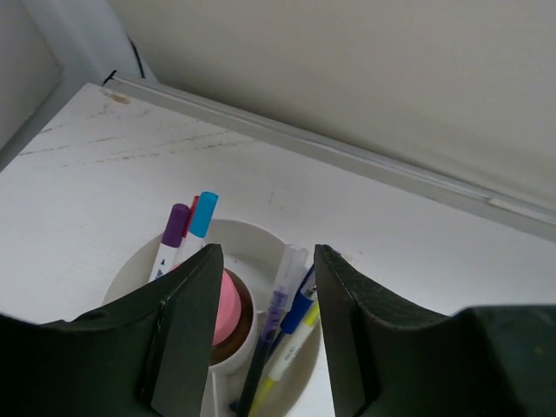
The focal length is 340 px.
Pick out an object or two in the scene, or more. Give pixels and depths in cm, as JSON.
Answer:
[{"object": "pink cap", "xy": [231, 305], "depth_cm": 17.2}, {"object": "white cup", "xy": [252, 233], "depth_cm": 25.5}]

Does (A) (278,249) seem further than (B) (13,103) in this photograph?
No

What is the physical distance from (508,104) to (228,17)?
0.27 metres

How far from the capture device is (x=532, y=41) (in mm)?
232

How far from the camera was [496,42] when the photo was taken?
242 millimetres

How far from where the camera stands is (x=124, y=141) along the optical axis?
1.317ft

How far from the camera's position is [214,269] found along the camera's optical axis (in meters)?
0.13

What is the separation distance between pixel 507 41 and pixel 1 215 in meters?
0.48

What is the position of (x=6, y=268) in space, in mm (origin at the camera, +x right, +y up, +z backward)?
(-267, -54, -328)

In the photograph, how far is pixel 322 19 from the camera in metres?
0.29

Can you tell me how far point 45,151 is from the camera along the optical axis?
393mm

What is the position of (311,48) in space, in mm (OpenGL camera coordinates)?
(30, 158, -323)

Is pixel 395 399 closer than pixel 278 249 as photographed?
Yes

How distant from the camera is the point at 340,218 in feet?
1.18

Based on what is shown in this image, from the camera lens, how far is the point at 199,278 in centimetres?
10.8

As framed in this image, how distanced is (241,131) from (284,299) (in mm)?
258

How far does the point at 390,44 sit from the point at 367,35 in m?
0.02

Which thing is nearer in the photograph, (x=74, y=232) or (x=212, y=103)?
(x=74, y=232)
